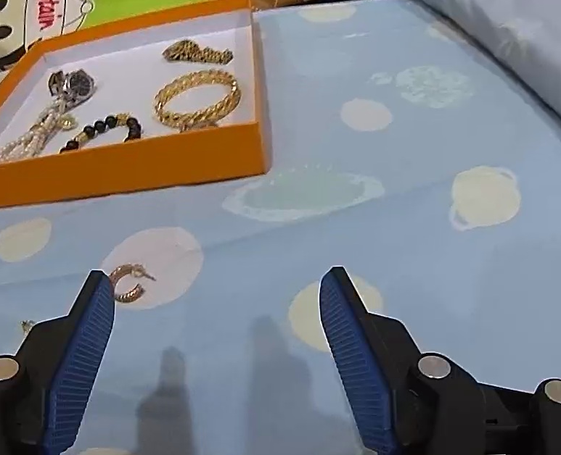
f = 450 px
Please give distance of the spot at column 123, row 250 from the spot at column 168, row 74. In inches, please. approx 6.8 in
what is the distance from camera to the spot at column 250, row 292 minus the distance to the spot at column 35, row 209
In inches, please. I'd say -1.9 in.
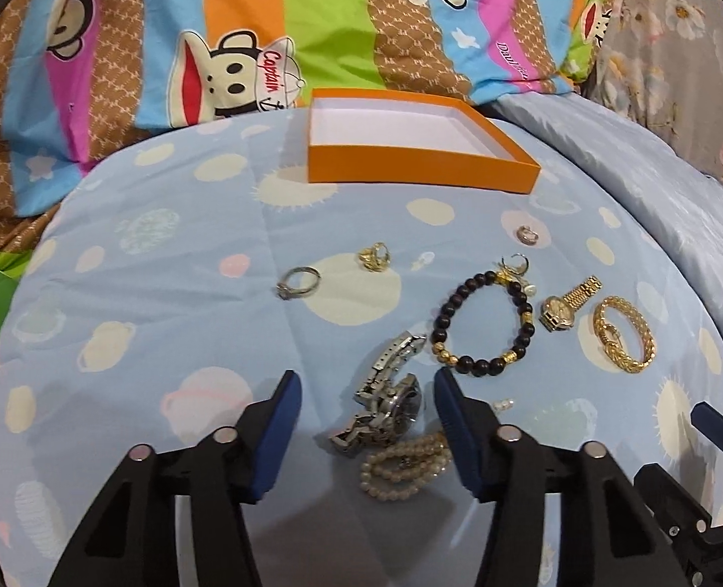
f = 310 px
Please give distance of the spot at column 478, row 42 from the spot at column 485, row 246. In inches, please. approx 22.1 in
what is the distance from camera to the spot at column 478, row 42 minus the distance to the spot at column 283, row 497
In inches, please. I'd say 13.5 in.
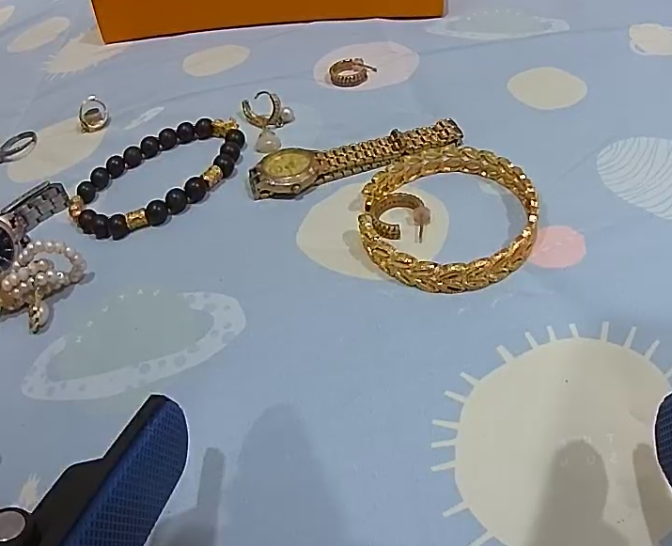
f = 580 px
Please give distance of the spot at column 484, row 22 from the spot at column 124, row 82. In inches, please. approx 7.5 in
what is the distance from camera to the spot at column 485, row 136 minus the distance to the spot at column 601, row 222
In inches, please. I'd say 1.5 in.
